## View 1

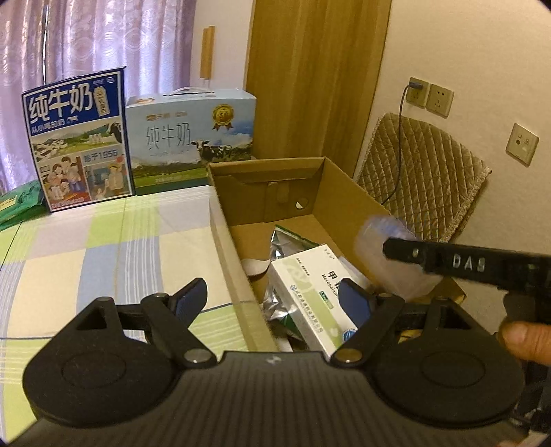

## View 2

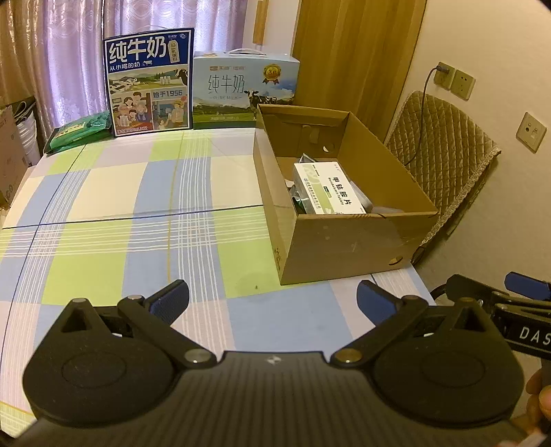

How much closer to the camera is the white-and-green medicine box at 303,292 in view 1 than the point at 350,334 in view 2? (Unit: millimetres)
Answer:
68 mm
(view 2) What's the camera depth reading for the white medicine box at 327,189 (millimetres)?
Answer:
approximately 341 mm
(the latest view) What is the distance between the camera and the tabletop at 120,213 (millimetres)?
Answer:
approximately 401 mm
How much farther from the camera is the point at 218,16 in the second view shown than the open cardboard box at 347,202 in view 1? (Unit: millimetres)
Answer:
669 mm
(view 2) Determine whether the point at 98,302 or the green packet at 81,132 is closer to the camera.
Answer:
the point at 98,302
